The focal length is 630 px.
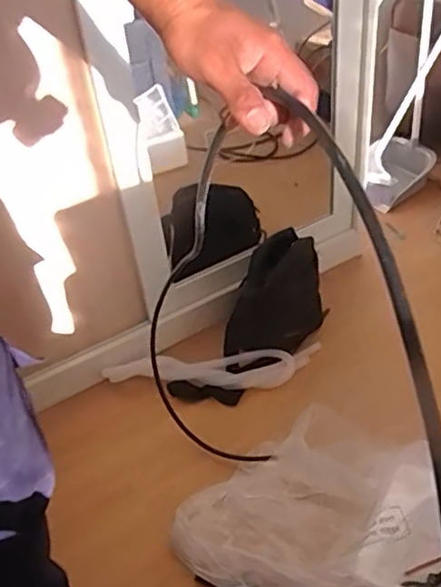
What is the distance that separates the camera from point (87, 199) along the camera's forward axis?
3.995 ft

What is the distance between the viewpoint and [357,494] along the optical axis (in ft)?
3.478

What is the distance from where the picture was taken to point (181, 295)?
1409mm

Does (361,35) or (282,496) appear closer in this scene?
(282,496)

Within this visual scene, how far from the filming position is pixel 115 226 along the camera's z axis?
50.17 inches

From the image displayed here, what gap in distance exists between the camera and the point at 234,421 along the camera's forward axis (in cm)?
127.5

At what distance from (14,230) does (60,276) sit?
0.136m

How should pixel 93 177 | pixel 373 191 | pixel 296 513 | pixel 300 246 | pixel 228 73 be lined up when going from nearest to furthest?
pixel 228 73, pixel 296 513, pixel 93 177, pixel 300 246, pixel 373 191

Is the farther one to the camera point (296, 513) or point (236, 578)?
point (296, 513)

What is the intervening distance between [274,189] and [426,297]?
2.044ft

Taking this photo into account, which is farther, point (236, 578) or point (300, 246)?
point (300, 246)

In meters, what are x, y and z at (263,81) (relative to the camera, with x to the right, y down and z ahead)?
(0.033, -0.161, 0.487)

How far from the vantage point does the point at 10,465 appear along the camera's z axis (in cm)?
65.4

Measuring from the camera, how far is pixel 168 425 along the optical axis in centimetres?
126.4

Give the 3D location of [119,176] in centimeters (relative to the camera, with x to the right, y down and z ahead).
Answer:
(-19.1, -22.0, 121.6)

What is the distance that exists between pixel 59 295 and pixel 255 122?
899 mm

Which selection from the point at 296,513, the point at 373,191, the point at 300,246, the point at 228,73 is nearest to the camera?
the point at 228,73

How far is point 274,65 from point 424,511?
76.1 cm

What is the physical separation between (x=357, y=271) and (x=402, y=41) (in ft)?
2.371

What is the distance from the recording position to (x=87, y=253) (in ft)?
4.190

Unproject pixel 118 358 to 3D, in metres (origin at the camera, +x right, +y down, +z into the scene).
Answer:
(-0.224, 0.145, 1.381)

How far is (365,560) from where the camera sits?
920mm

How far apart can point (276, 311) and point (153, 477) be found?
450mm
